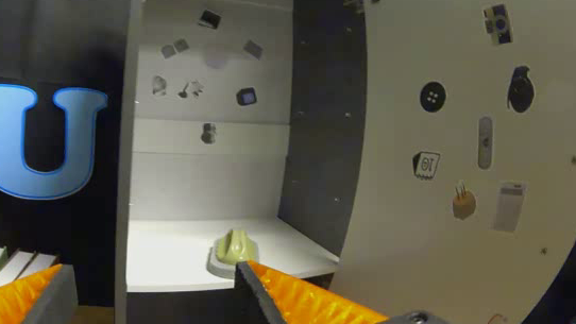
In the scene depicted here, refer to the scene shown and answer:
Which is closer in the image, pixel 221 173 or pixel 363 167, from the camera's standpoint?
pixel 363 167

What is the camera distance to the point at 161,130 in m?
0.66

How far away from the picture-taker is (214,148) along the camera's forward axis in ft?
2.38

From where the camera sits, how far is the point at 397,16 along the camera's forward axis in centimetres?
46.1

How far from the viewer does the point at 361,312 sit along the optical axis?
11.6 cm

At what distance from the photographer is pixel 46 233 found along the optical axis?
0.65m

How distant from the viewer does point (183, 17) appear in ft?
2.13

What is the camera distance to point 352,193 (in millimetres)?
585

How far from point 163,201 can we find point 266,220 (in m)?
0.24

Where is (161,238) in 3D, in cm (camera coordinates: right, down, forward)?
(-22.5, 16.9, 59.3)

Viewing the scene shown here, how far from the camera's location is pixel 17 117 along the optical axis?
1.856 feet

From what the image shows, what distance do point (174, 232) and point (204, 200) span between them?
0.400ft

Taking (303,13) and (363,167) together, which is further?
(303,13)

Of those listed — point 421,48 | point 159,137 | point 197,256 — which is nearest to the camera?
point 421,48

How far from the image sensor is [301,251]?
625 millimetres

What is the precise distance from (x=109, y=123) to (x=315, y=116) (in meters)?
0.46

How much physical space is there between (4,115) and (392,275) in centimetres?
83.1

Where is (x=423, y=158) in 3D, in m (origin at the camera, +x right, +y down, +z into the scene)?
(0.188, 0.003, 0.440)

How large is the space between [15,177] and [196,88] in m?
0.49

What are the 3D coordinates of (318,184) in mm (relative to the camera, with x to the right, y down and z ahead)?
(63, 51, 685)

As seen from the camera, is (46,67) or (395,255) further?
(46,67)

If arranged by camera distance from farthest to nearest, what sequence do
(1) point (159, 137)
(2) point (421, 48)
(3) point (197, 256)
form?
(1) point (159, 137)
(3) point (197, 256)
(2) point (421, 48)

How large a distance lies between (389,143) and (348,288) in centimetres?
26.3
